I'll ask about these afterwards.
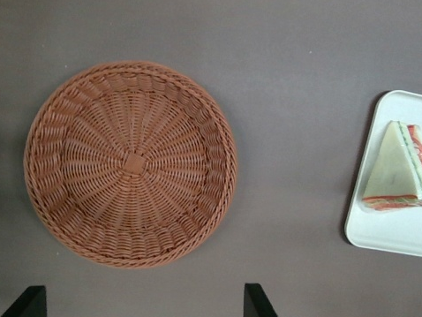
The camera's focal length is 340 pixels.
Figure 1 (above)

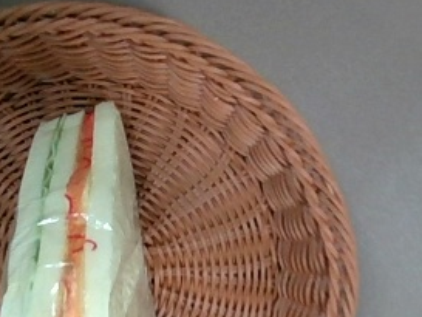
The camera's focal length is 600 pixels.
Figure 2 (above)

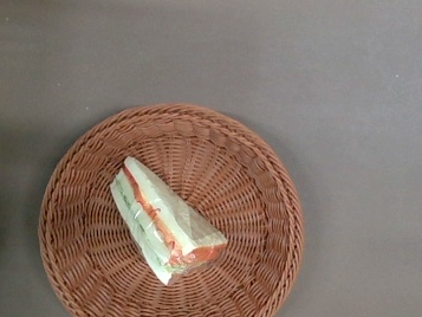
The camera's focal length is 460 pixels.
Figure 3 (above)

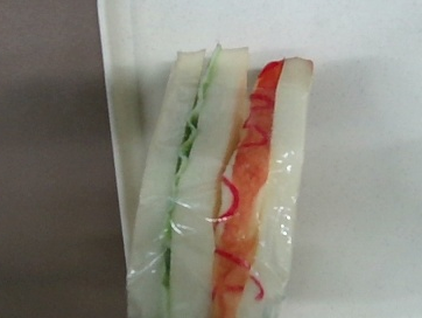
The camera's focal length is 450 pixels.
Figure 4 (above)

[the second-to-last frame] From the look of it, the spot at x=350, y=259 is 568 mm from the camera.
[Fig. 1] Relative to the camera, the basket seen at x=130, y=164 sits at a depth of 511 mm.
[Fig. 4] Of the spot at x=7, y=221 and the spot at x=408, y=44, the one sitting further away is the spot at x=7, y=221.
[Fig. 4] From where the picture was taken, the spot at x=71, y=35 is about 214 mm away.
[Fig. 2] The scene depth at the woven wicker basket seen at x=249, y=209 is 345 mm.
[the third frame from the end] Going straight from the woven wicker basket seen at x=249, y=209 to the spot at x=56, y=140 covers 113 mm.
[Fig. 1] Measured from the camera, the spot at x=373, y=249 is 604 mm away.
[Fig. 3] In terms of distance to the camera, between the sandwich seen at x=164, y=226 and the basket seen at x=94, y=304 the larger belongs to the basket.
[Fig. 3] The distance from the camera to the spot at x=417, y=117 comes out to 542 mm.
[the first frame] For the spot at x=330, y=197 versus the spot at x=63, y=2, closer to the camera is the spot at x=63, y=2.
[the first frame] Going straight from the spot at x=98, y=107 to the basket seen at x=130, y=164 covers 95 mm.
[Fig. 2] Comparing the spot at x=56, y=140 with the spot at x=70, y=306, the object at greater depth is the spot at x=56, y=140.
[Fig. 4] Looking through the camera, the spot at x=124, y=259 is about 239 mm away.
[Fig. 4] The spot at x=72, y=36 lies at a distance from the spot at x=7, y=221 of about 99 mm.
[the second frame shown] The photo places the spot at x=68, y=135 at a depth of 313 mm.
